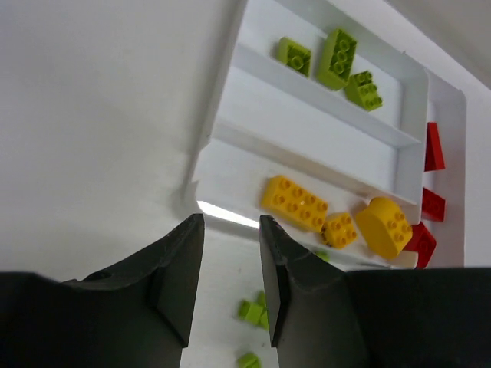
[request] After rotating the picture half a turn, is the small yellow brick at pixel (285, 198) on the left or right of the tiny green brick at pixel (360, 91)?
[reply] right
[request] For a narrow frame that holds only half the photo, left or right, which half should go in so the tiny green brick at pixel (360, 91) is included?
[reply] right
